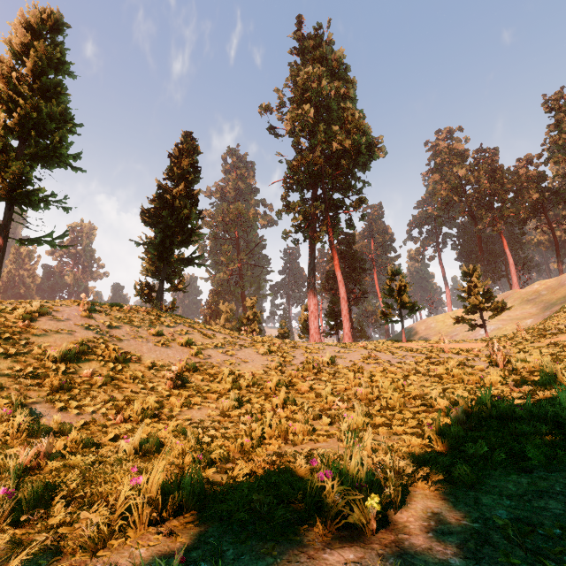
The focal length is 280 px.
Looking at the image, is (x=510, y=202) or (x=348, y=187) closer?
(x=348, y=187)

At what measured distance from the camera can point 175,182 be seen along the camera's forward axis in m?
24.7

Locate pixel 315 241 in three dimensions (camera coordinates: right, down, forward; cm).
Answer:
(335, -427, 2936)

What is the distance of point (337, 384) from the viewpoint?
9266 millimetres

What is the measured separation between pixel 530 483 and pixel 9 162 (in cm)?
1842

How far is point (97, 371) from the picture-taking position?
8.60 meters

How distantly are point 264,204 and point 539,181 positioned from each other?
57.8 metres

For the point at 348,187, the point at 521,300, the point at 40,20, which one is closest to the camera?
the point at 40,20

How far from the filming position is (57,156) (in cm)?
1499

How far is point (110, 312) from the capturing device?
1320cm

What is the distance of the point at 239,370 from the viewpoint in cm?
1073

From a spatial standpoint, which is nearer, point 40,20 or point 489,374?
point 489,374

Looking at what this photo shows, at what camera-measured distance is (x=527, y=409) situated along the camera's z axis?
3928 millimetres

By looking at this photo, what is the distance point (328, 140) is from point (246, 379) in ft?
103

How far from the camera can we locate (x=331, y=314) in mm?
35531

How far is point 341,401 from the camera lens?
7352 mm

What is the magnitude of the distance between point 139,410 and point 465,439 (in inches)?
242

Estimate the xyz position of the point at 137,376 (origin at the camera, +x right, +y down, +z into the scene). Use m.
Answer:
(-4.64, 2.97, 9.02)

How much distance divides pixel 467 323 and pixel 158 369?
100 ft

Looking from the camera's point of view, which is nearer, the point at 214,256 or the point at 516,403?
the point at 516,403

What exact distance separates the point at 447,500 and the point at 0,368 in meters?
10.0

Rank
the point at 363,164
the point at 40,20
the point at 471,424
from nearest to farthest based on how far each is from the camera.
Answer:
the point at 471,424
the point at 40,20
the point at 363,164

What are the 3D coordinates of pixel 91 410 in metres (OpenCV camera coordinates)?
(-4.38, 2.92, 6.47)
